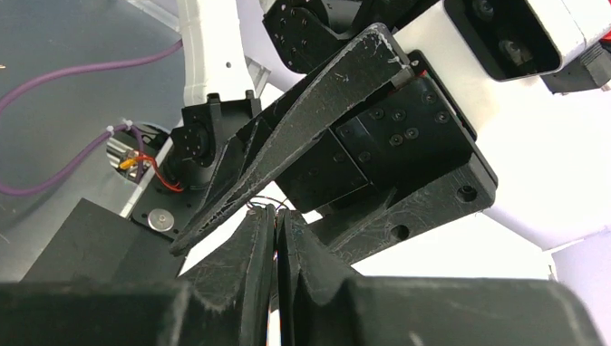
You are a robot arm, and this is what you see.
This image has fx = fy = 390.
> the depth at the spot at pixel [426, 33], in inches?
6.6 inches
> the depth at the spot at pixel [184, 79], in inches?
23.5 inches
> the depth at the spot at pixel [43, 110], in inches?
17.7 inches
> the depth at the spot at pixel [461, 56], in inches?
6.5 inches
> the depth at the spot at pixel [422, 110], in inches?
6.6 inches
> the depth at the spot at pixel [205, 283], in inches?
3.0 inches
